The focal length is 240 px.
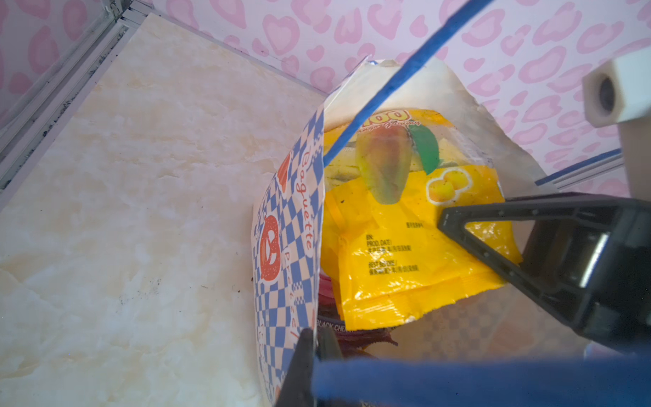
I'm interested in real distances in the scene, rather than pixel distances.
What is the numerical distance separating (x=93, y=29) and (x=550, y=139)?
1049mm

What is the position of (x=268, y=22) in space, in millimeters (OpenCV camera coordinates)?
(-114, -335, 468)

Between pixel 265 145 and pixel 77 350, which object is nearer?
pixel 77 350

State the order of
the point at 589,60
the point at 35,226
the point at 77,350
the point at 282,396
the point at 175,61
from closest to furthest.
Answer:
the point at 282,396 < the point at 77,350 < the point at 35,226 < the point at 175,61 < the point at 589,60

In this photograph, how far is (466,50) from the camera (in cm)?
49.1

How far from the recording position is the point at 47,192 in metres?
0.268

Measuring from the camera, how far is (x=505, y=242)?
16.4 centimetres

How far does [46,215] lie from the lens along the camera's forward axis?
0.853ft

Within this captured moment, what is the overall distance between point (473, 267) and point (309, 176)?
0.432 ft

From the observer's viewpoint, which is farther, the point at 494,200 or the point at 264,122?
the point at 264,122

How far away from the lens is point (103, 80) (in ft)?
1.135

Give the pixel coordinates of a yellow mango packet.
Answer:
(388, 257)

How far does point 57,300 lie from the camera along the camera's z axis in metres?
0.238

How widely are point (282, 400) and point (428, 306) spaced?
12.4cm

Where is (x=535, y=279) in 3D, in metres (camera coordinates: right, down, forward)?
(0.123, 0.042, 0.145)

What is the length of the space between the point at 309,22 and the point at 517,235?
19.08 inches

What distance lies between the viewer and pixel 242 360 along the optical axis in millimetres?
290

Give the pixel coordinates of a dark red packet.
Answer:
(351, 336)

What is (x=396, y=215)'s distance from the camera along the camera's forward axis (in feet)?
0.542
